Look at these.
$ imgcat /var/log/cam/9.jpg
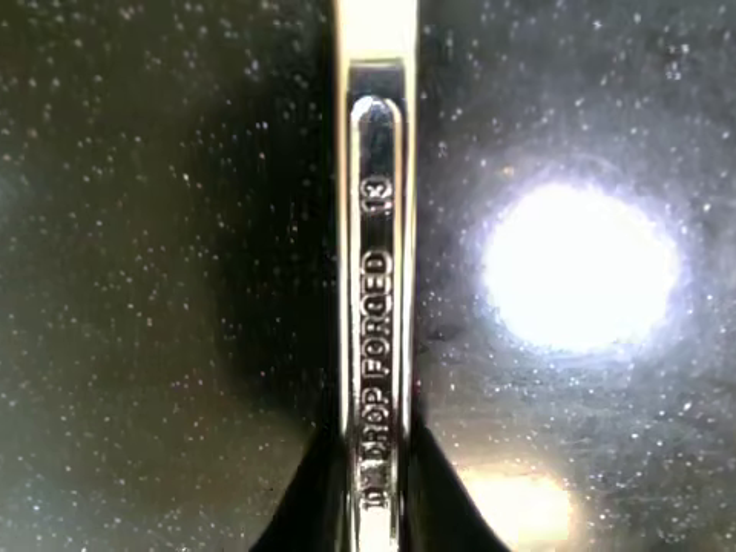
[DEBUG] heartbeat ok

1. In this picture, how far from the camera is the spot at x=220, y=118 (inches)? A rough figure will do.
3 inches
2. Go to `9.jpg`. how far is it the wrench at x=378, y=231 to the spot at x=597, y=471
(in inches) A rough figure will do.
3 inches
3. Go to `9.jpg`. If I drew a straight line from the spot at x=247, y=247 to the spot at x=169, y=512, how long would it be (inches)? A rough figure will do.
2 inches
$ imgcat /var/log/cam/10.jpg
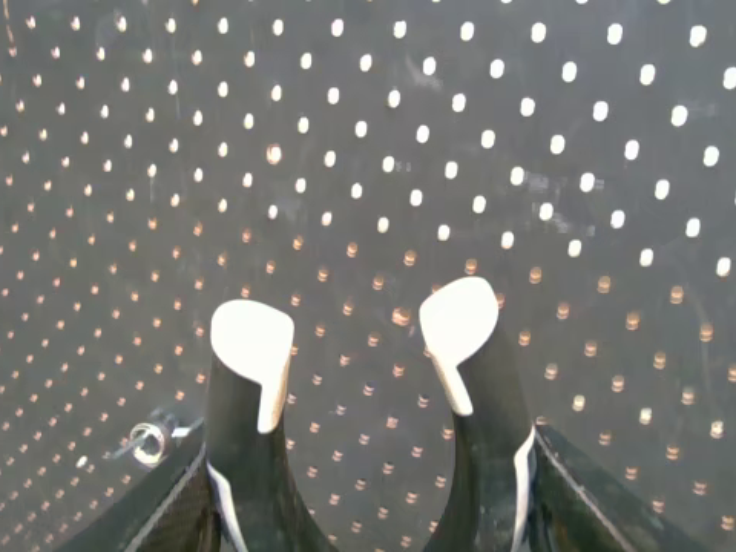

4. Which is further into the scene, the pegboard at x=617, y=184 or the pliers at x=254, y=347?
The pegboard
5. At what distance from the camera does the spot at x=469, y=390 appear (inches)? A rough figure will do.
3 inches
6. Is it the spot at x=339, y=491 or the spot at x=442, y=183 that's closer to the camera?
The spot at x=442, y=183
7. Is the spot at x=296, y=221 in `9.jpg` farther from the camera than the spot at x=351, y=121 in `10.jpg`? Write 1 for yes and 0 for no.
0
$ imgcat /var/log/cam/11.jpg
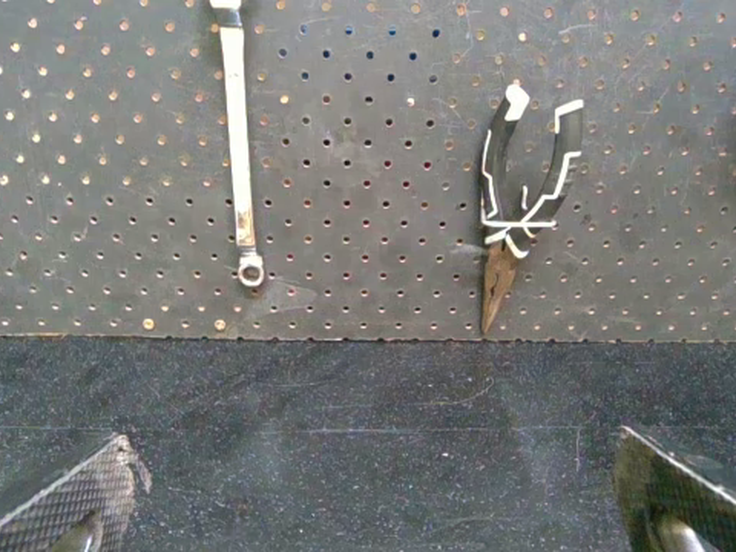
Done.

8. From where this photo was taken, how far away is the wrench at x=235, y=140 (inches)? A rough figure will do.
12 inches
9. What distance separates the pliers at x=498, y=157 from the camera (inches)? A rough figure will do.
13 inches
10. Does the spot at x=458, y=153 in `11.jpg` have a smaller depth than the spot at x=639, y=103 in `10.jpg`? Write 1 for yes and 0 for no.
0
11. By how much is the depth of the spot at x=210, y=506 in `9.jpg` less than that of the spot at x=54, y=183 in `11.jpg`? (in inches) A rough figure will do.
9 inches
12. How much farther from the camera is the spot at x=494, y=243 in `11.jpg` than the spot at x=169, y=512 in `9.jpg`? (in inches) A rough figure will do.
10 inches
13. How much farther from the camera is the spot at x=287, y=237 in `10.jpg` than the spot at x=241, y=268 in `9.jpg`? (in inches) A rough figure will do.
6 inches
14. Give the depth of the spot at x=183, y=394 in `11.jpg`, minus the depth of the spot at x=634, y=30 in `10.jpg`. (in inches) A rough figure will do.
6 inches
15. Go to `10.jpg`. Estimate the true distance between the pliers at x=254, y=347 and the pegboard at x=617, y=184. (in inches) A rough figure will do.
6 inches
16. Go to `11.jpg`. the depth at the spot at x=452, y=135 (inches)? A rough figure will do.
12 inches
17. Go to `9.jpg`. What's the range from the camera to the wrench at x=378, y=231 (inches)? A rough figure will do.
3 inches
